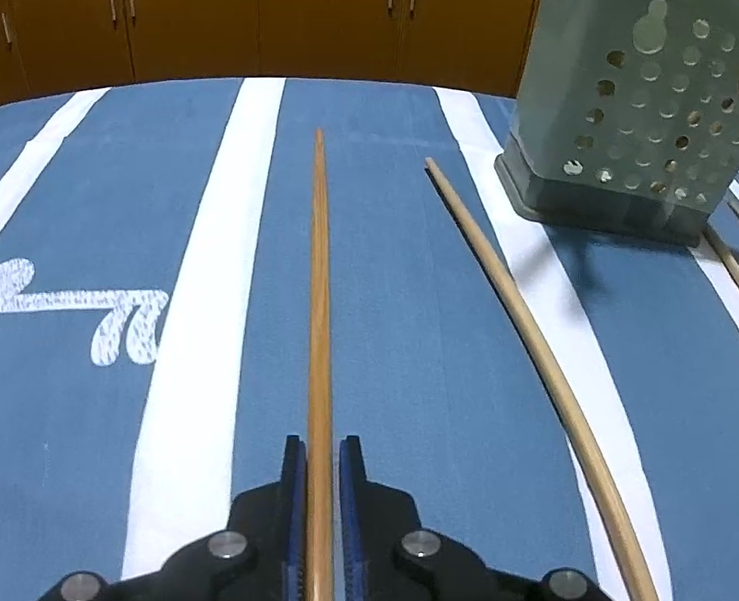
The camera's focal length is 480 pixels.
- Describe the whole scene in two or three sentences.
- A black gripper holds a thin wooden stick pointing away from the camera over a blue cloth with white stripes. Another wooden stick lies on the cloth to the right, near a grey-green container with round holes. Brown cabinet doors with metal handles are visible in the background.
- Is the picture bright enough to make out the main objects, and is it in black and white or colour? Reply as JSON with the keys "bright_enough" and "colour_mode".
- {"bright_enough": true, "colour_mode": "colour"}
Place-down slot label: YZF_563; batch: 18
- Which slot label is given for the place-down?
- YZF_563
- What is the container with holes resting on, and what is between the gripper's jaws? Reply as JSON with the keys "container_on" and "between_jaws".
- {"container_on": "blue and white striped cloth", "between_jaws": "thin wooden stick"}
- Work out whether the chopstick near (320, 328) or the surface at (244, 598) is the more distant one.
- The chopstick near (320, 328)
